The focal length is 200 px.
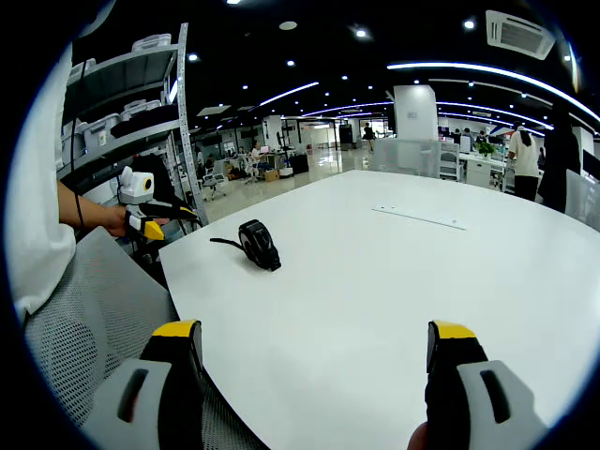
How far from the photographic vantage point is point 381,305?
0.873 ft

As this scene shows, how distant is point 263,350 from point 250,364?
0.089ft

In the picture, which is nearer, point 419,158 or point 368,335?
point 368,335

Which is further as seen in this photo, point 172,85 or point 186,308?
point 172,85

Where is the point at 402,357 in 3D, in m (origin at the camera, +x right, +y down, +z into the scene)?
(0.111, 0.149, 0.183)

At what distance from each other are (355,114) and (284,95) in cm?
229.5

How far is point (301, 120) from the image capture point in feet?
17.65

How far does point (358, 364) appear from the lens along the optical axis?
0.19 m

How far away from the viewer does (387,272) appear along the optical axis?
33.0 centimetres

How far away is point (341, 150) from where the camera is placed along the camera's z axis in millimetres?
5351

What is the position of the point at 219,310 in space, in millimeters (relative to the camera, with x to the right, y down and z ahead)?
(-148, 131, 289)

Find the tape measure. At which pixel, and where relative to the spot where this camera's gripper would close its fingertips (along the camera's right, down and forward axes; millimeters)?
[259,244], offset (-97, -38, 241)

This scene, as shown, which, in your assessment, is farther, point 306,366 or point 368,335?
point 368,335

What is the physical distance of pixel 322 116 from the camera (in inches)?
212.09

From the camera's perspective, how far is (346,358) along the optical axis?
0.651ft

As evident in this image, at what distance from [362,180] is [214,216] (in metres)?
2.79

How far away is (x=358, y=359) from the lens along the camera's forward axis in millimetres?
194

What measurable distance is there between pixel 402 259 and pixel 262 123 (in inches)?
248.24
